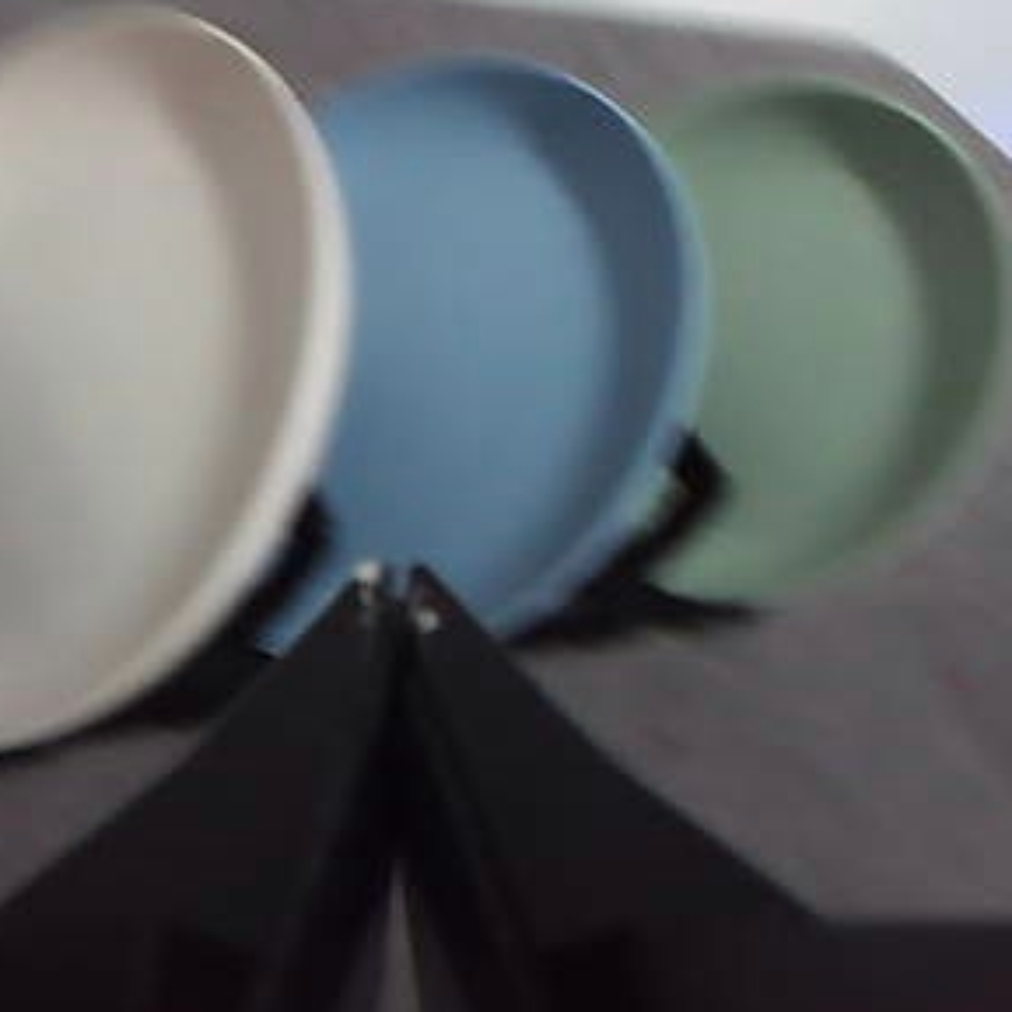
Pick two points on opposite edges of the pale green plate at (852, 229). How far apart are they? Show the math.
Real size ≈ 18.5 cm
Opposite edges: (835, 82), (839, 572)
Apparent size = √((839 − 835)² + (572 − 82)²) = 490 px
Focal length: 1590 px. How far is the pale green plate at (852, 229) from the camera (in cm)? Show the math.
Distance = focal length × real size ÷ apparent size = 1590 × 18.5 ÷ 490 = 60.0 cm
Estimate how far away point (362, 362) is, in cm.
52.8
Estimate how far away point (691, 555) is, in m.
0.58
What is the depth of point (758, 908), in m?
0.08
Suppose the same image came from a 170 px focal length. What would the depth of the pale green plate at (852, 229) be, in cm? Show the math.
Distance = focal length × real size ÷ apparent size = 170 × 18.5 ÷ 490 = 6.4 cm
